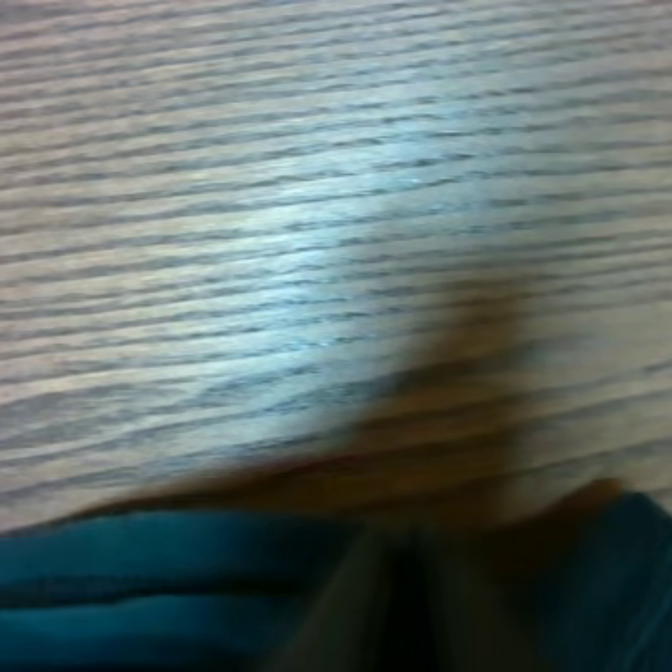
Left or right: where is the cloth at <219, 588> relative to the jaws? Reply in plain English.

Measured against the claw, the cloth at <219, 588> lies left.

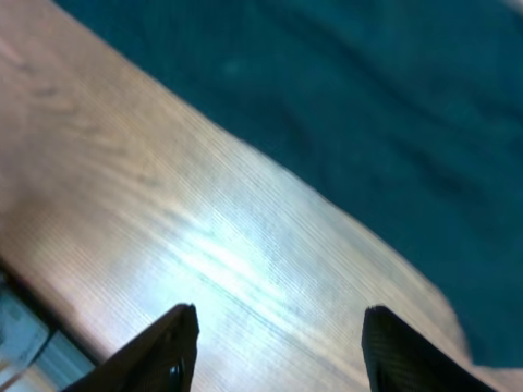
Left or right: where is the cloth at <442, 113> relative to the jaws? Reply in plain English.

Measured against the claw, the cloth at <442, 113> lies right.

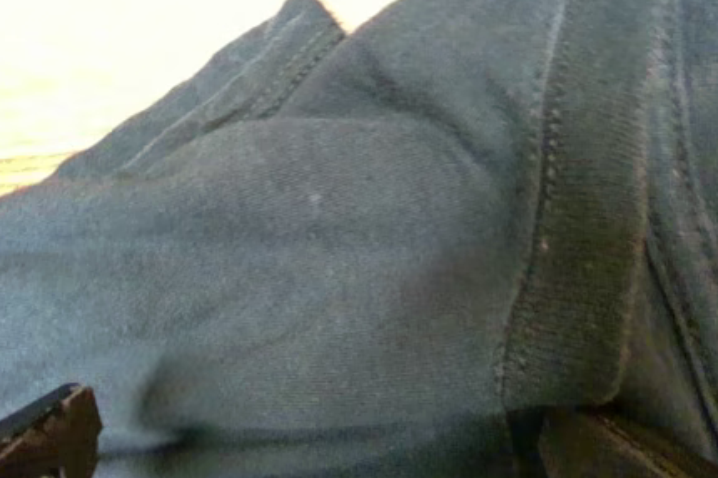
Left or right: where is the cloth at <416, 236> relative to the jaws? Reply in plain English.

Measured against the claw, the cloth at <416, 236> lies right.

